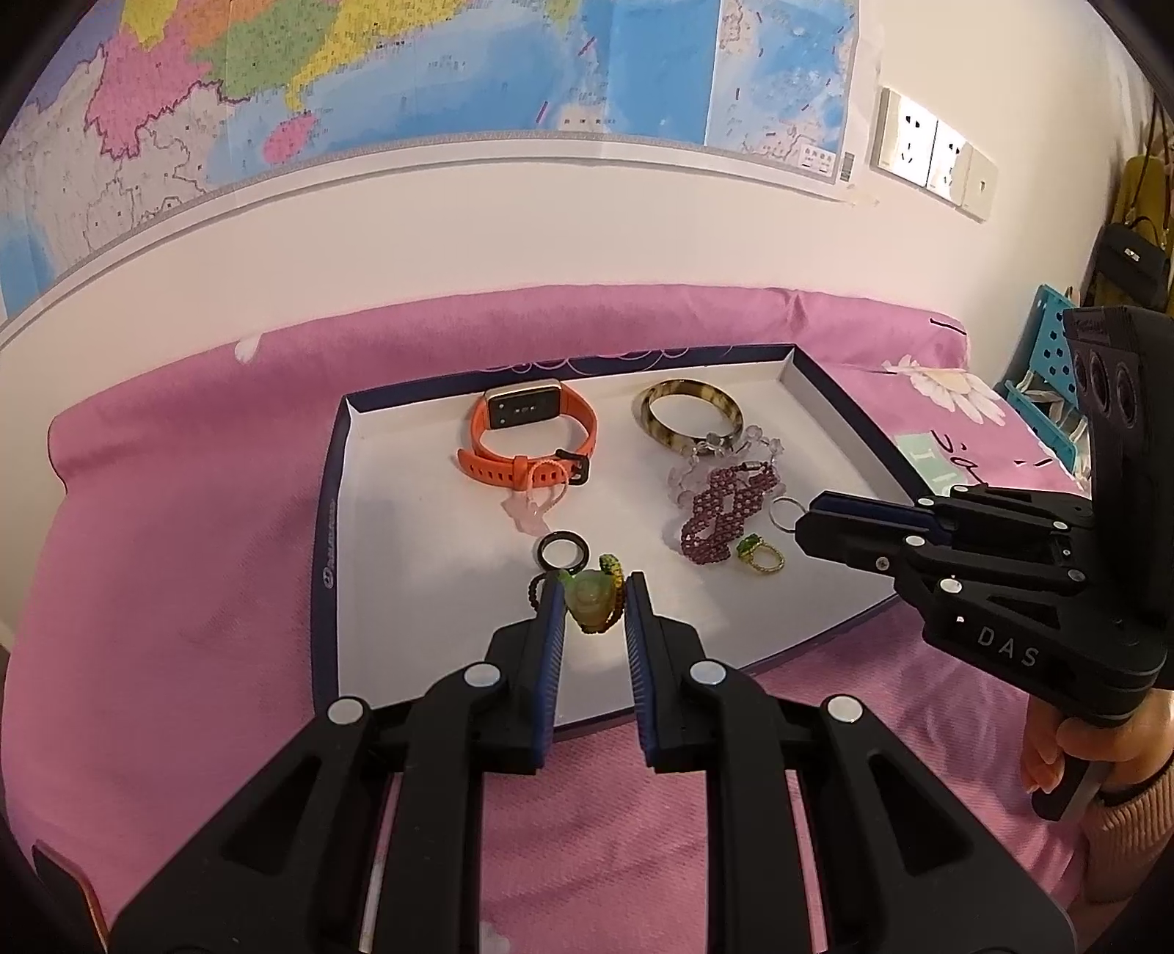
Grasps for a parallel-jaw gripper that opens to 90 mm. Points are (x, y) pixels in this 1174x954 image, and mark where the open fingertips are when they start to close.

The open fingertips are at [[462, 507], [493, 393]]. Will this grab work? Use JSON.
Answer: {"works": false, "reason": "blocked"}

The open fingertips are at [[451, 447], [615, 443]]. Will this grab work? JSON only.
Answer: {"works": true}

